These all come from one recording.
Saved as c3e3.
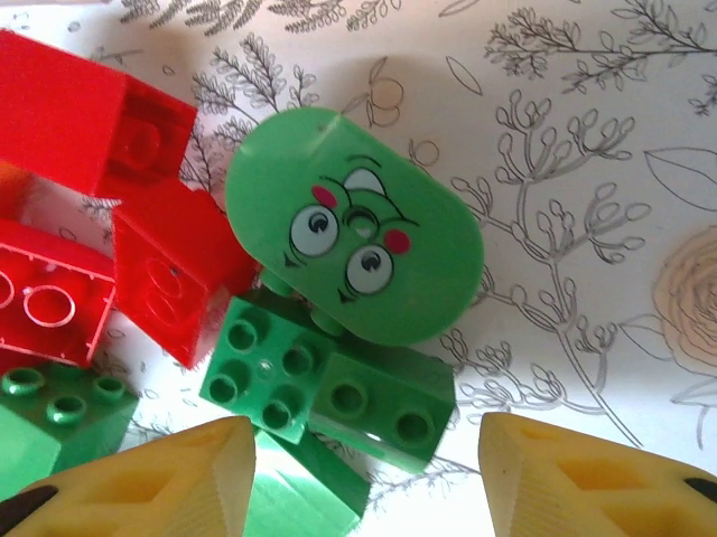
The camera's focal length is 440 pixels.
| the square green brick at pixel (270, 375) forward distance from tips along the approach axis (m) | 0.023 |
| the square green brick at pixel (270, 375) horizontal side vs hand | left |
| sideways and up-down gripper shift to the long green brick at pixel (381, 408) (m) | right by 0.003, then up by 0.001 |
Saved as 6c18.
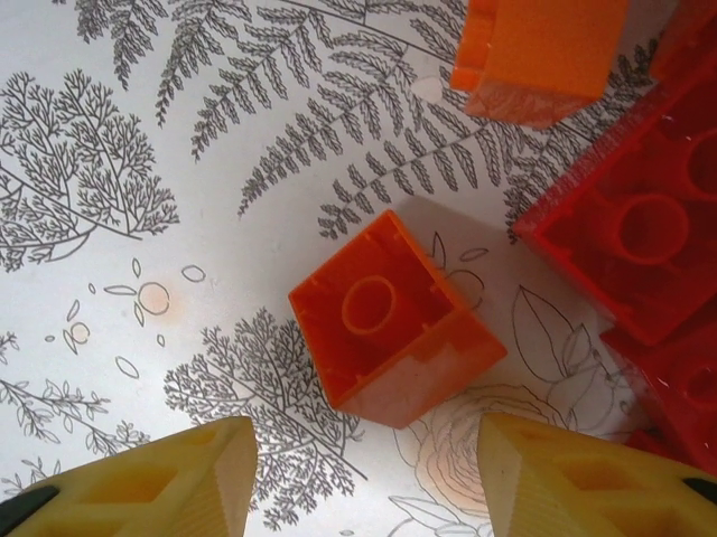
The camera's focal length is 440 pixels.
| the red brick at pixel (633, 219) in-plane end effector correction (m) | right by 0.055, then up by 0.043 |
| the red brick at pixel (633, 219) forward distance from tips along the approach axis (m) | 0.015 |
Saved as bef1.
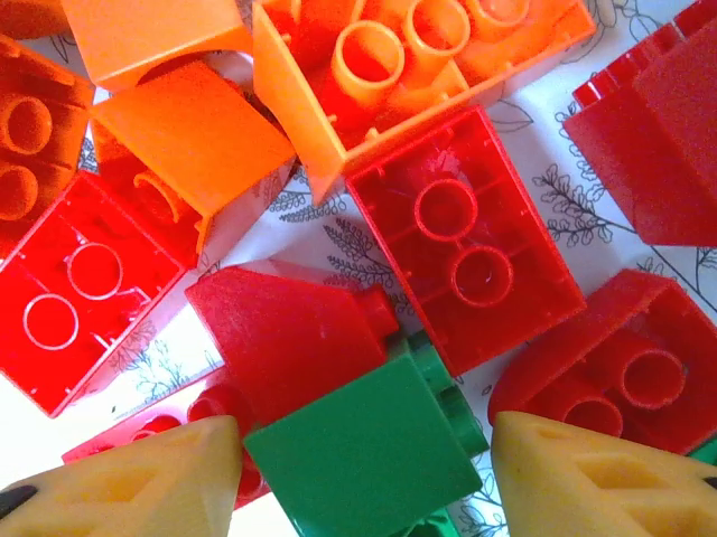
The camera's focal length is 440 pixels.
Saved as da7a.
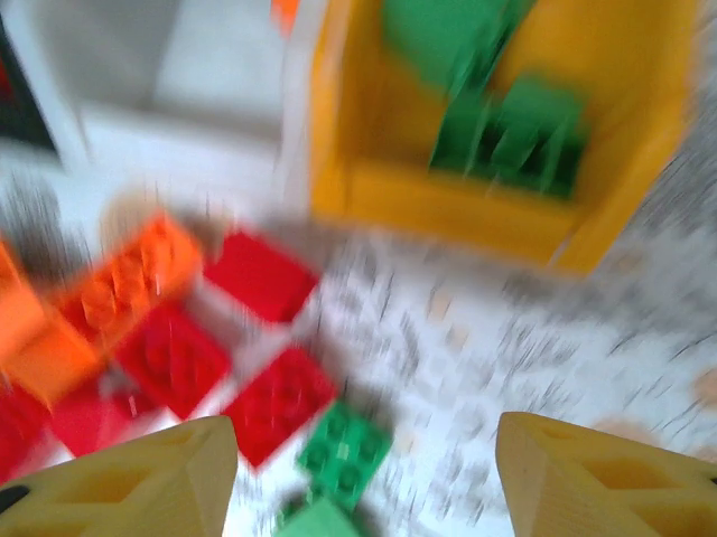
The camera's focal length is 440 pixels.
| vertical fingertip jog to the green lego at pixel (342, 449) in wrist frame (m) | down by 0.077 |
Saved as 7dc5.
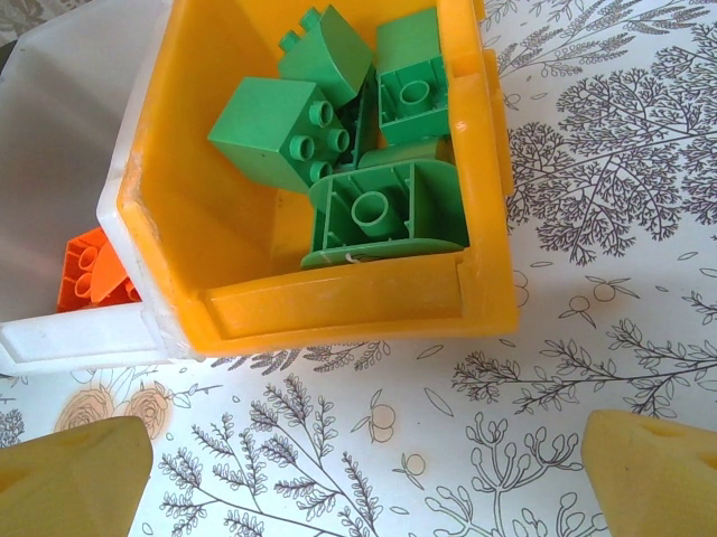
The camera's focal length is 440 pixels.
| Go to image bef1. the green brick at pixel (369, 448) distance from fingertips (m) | 0.008 |
